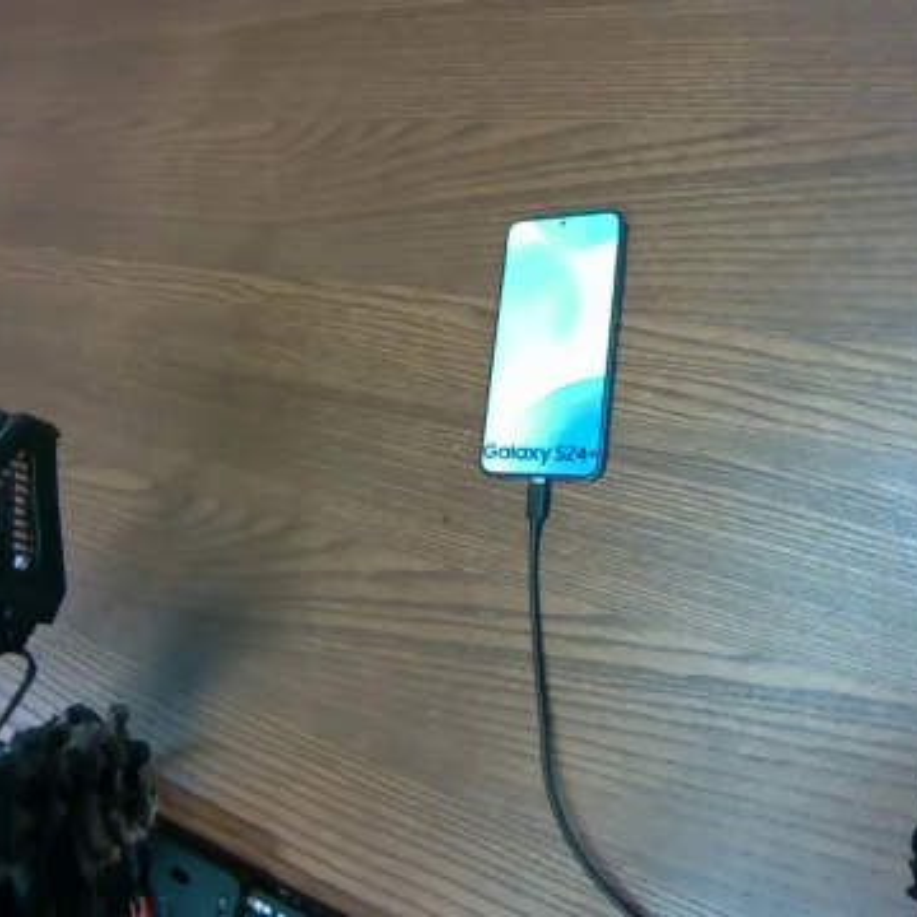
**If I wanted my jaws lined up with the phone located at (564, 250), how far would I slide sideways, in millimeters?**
right 13 millimeters

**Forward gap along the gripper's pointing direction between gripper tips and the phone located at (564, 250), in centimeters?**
around 42.3 centimeters

